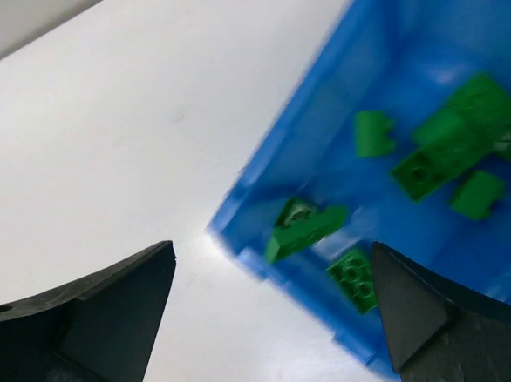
Q: Find the small green brick seen at 487,106 in the image. Is the small green lego seen at 372,125 to the right or left of it?
A: left
Q: what move in the camera's directions, left/right, up/down and forward/back, gets the small green lego seen at 372,125 to where the blue bin seen at 397,56 is?
A: right: 2.4 cm, up: 5.9 cm and forward: 1.7 cm
